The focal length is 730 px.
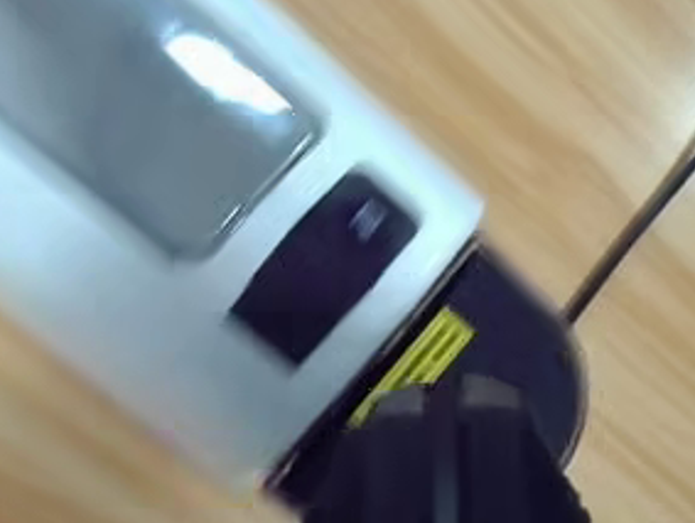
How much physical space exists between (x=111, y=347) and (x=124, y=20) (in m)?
0.070

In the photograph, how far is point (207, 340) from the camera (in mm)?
167

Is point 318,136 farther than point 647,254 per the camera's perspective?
No

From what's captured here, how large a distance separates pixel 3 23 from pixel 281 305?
79 mm

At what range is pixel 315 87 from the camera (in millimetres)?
183

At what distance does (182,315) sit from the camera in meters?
0.167

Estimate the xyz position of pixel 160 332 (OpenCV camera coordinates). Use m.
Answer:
(-0.042, 0.016, 0.170)

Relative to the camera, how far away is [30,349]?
1.191 feet

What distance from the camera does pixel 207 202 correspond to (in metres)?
0.168

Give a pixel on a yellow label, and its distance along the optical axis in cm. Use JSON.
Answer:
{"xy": [416, 362], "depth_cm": 21.7}

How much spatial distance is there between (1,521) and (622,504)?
0.321 metres

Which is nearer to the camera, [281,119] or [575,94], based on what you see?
[281,119]

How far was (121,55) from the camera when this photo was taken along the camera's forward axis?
174mm

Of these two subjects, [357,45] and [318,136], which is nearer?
[318,136]

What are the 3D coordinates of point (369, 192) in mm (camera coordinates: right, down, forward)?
(5, -15, 173)

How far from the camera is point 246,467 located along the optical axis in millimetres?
176

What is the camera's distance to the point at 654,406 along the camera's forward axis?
15.85 inches
